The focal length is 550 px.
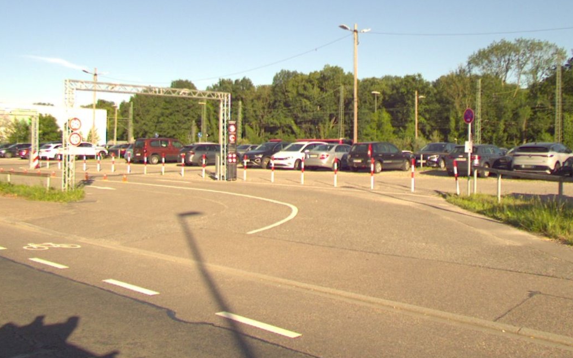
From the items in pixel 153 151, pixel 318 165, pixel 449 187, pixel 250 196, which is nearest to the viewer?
pixel 250 196

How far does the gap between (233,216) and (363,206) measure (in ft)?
10.9

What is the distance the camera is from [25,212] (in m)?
14.1

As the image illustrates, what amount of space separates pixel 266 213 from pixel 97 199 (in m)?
6.33

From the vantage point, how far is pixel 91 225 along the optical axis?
39.1 feet

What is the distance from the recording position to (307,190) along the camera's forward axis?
1908cm

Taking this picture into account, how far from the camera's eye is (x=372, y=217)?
12.1 meters

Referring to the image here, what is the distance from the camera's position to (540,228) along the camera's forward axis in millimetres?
10084

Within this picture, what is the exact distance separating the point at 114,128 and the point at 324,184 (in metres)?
63.0

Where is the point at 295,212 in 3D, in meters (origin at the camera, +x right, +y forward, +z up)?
(0.23, 13.30, -0.76)

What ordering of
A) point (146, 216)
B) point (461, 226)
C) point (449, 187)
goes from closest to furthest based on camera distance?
point (461, 226) < point (146, 216) < point (449, 187)

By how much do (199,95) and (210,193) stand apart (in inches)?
195

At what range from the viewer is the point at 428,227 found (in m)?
10.8

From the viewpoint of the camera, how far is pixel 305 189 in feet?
64.2

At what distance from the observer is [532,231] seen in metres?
10.2

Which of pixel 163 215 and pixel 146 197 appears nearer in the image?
pixel 163 215

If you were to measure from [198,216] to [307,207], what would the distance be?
280cm

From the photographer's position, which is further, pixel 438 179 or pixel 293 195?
pixel 438 179

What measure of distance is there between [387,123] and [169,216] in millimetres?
45002

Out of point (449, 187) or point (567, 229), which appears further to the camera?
point (449, 187)

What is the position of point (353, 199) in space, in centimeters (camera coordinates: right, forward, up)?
(195, 1601, -56)

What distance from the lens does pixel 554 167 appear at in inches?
842

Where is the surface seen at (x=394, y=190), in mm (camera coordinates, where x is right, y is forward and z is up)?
(3707, 18829, -366)
